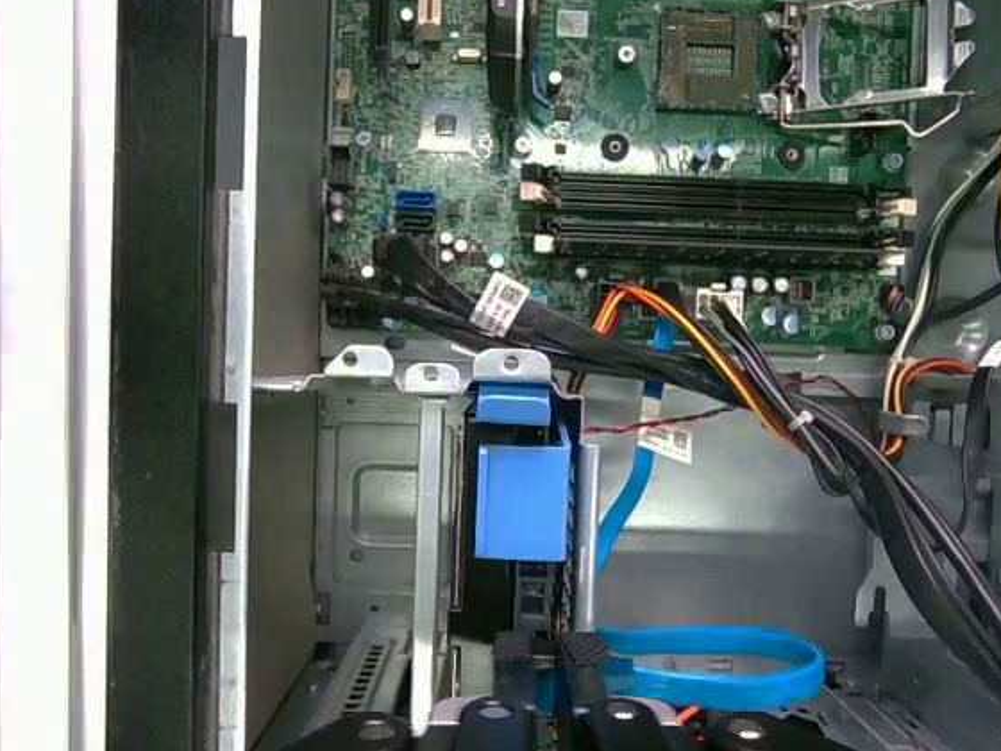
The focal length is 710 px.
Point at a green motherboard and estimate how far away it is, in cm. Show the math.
Pixel: (649, 61)
Edges: (330, 133), (907, 153)
Size in the image = √((907 − 330)² + (153 − 133)²) = 577 px
True size ≈ 24.5 cm
Distance from the camera = focal length × true size / size in the image = 710 × 24.5 / 577 = 30.1 cm
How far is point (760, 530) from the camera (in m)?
0.322
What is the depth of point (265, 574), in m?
0.228
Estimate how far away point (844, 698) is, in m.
0.302
